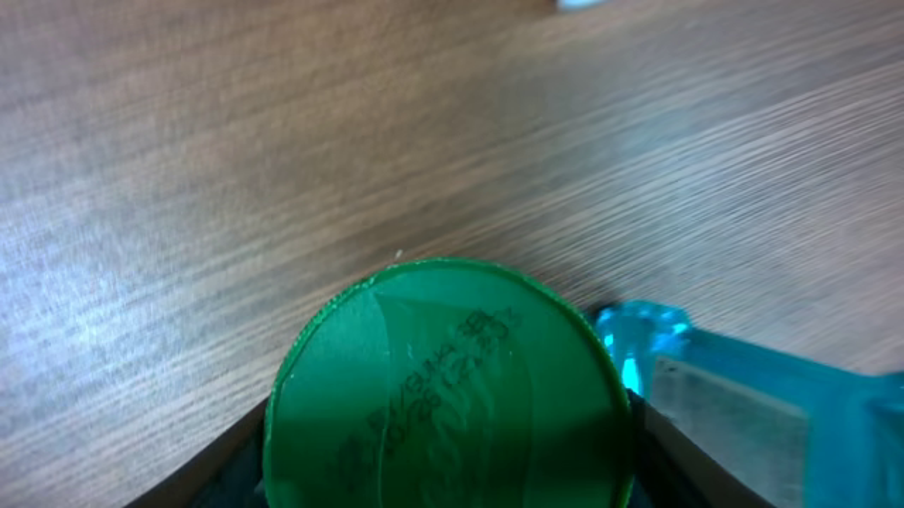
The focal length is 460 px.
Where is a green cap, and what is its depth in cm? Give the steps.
Location: (449, 401)
Edges: (276, 383), (619, 383)
Apparent span = 619 - 276 = 343 px
Real span ≈ 5.7 cm
Depth = focal length × real span / apparent span = 460 × 5.7 / 343 = 7.6 cm
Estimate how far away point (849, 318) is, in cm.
23.5
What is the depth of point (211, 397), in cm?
16.3
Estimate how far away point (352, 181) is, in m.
0.171
